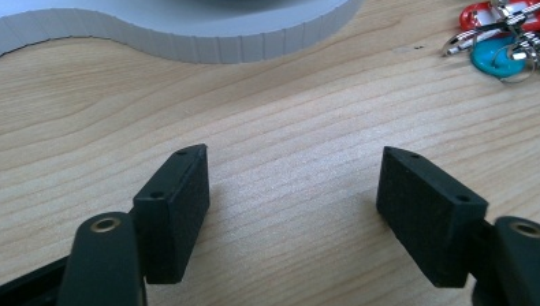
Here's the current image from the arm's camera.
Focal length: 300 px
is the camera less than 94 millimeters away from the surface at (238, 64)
No.
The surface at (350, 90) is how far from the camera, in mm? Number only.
134
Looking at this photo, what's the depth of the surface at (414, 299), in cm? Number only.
9.3
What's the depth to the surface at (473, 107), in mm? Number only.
130
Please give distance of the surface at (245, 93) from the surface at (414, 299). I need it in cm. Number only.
9.9
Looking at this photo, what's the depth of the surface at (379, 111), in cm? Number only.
12.8
